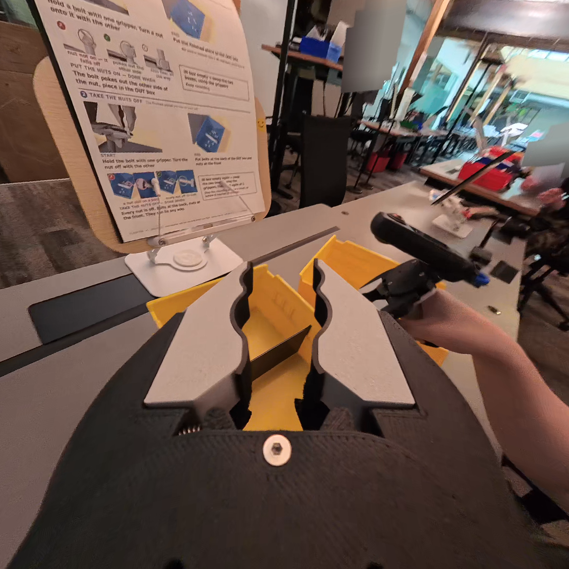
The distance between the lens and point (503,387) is 269 mm.
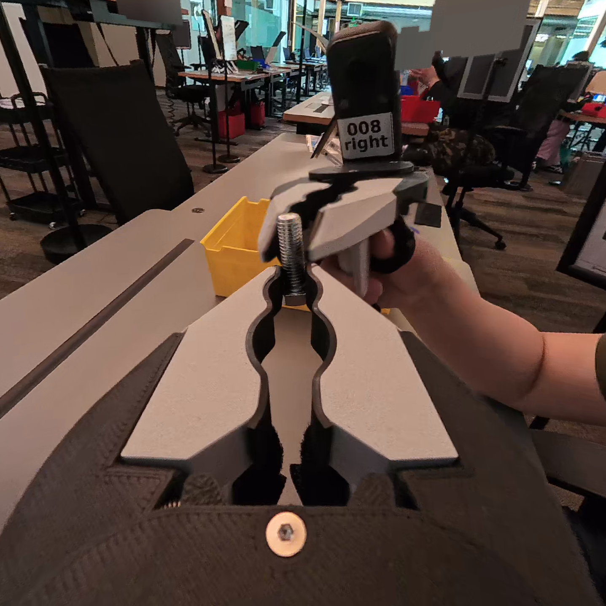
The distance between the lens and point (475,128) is 1628 mm.
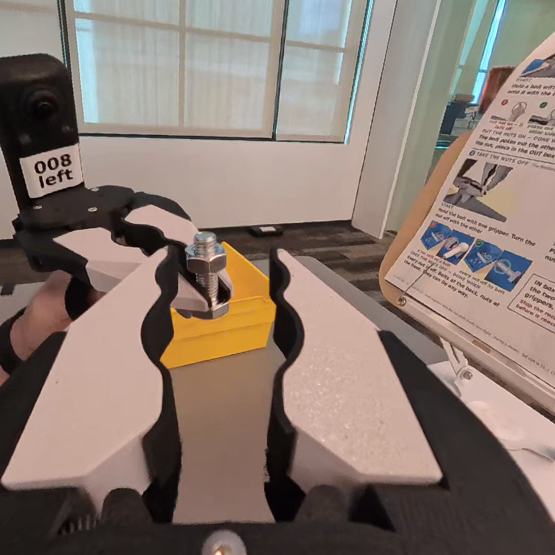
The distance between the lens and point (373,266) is 3038 mm.
